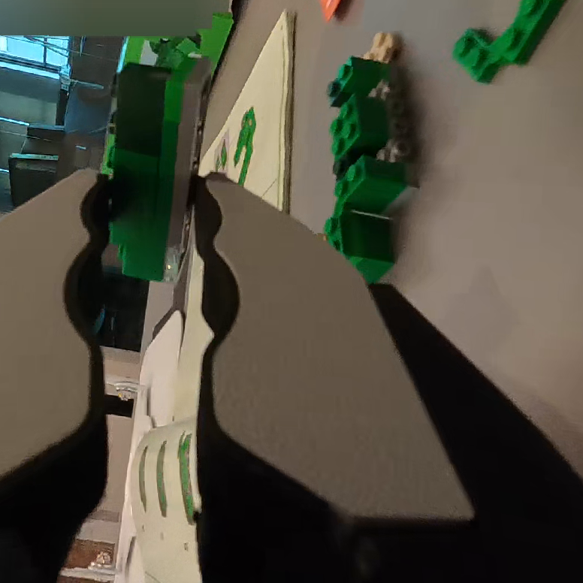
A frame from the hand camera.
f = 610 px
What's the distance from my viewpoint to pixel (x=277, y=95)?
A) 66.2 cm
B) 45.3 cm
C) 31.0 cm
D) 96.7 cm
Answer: C
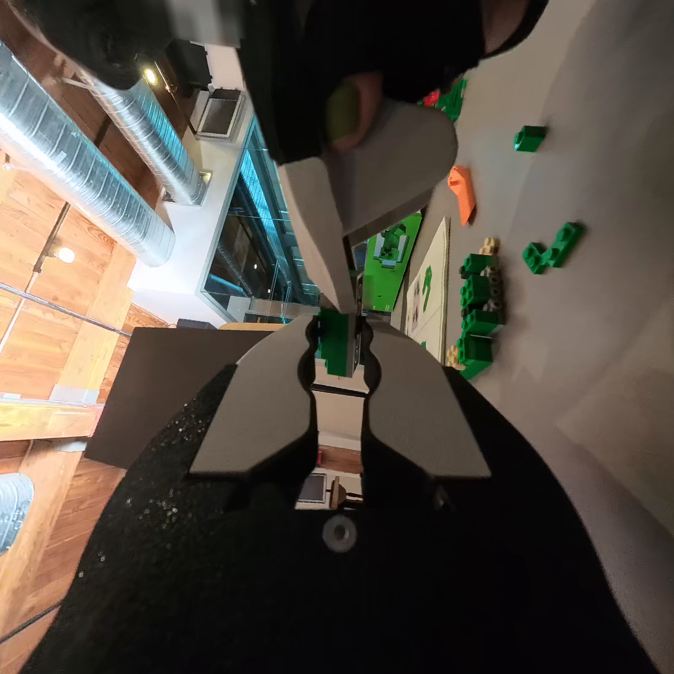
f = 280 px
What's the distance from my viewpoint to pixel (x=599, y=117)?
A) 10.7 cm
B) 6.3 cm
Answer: A
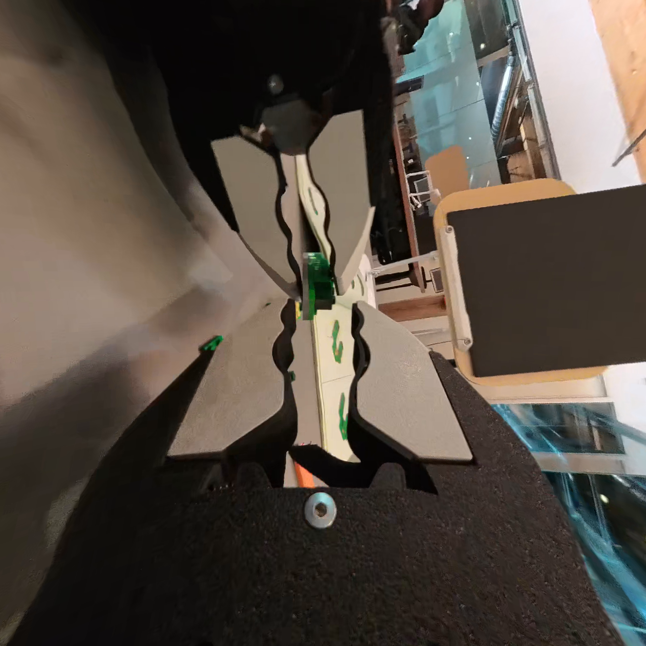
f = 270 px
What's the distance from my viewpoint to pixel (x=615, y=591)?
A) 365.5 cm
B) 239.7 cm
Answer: A
